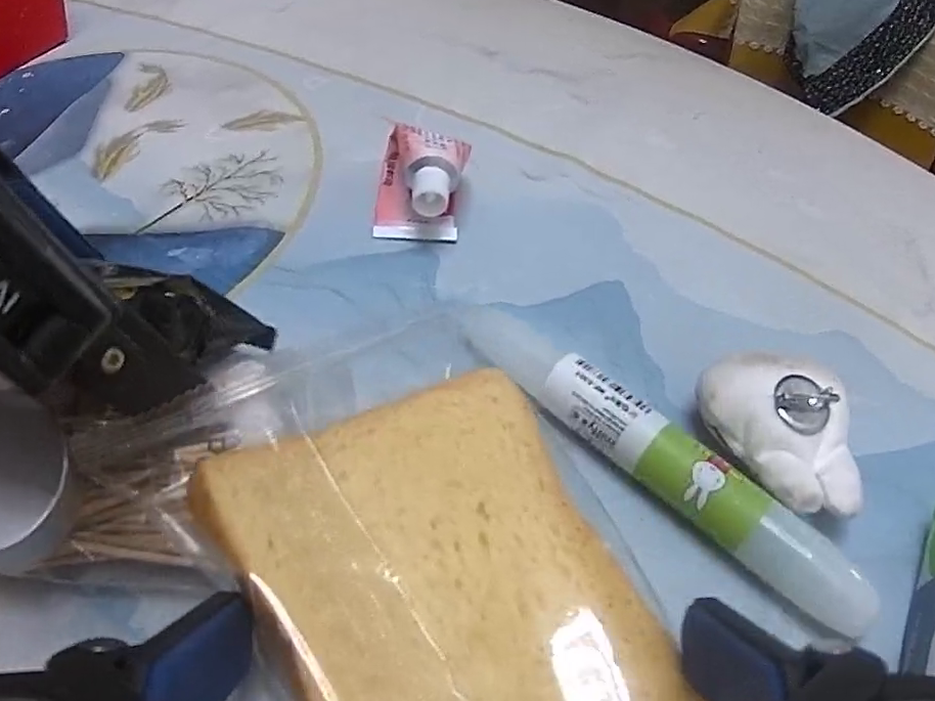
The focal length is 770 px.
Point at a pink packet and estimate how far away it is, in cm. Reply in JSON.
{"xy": [423, 165], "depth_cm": 24.5}
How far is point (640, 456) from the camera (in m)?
0.199
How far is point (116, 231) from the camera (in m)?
0.247
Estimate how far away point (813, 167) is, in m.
0.347
